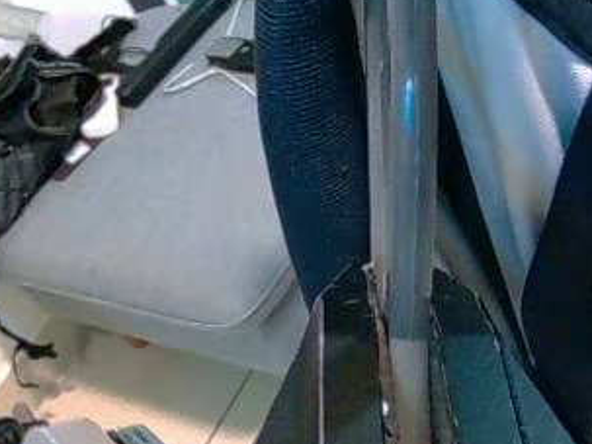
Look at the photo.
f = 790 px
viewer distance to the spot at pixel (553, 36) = 114 millimetres
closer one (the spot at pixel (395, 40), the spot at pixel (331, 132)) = the spot at pixel (395, 40)
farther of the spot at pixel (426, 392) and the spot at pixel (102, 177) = the spot at pixel (102, 177)
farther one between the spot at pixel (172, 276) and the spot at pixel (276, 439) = the spot at pixel (172, 276)
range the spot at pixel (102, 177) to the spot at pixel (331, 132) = 1003 millimetres
